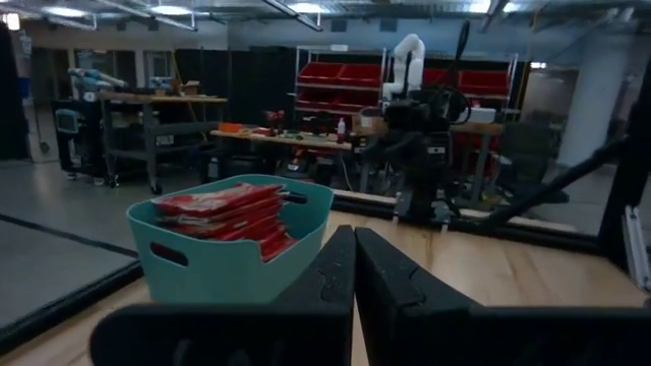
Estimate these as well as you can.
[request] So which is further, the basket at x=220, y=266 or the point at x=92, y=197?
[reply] The point at x=92, y=197.
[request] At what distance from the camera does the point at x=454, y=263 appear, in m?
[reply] Approximately 0.566 m.
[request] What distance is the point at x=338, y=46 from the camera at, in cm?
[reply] Approximately 463.7 cm.
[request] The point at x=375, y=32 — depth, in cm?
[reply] Approximately 451.7 cm.
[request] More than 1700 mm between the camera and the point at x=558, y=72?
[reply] Yes.
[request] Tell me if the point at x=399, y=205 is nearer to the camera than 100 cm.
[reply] Yes.
